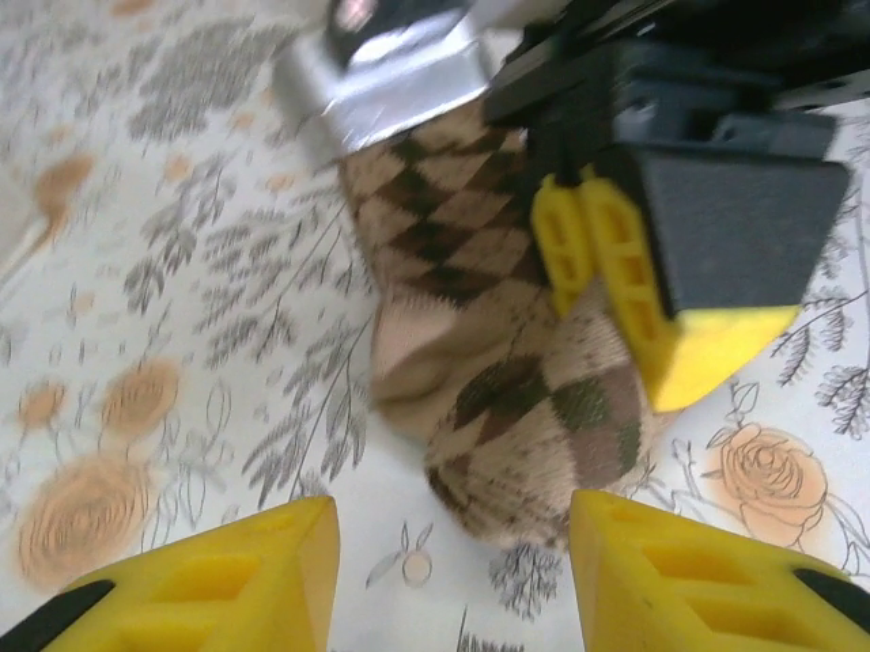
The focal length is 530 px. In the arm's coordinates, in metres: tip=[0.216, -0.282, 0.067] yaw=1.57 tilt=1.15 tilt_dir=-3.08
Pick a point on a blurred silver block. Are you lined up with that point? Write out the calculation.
Blurred silver block: pixel (388, 80)
Going straight down, the gripper lands at: (479, 594)
Gap right in the image ~ -0.003 m
Gap up in the image ~ 0.062 m
Image right, in the arm's axes = (cos(yaw), sin(yaw)) = (cos(1.57), sin(1.57)) = (0.001, 1.000)
Image up, in the arm's axes = (-sin(yaw), cos(yaw)) = (-1.000, 0.001)
Move = gap right * image right + gap up * image up = -0.003 * (0.001, 1.000) + 0.062 * (-1.000, 0.001) = (-0.062, -0.003) m
Goal = tip + move = (0.216, -0.282) + (-0.062, -0.003) = (0.154, -0.285) m
Distance to move = sqrt((-0.062)**2 + (-0.003)**2) = 0.062 m
Lined up (within 0.02 m)? 0.062 >= 0.02, so no
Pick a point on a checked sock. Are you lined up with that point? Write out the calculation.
Checked sock: pixel (491, 395)
Going straight down, the gripper lands at: (479, 594)
Gap right in the image ~ 0.008 m
Gap up in the image ~ 0.045 m
Image right, in the arm's axes = (cos(yaw), sin(yaw)) = (cos(1.57), sin(1.57)) = (0.001, 1.000)
Image up, in the arm's axes = (-sin(yaw), cos(yaw)) = (-1.000, 0.001)
Move = gap right * image right + gap up * image up = 0.008 * (0.001, 1.000) + 0.045 * (-1.000, 0.001) = (-0.045, 0.008) m
Goal = tip + move = (0.216, -0.282) + (-0.045, 0.008) = (0.171, -0.274) m
Distance to move = sqrt((-0.045)**2 + 0.008**2) = 0.046 m
Lined up (within 0.02 m)? 0.046 >= 0.02, so no
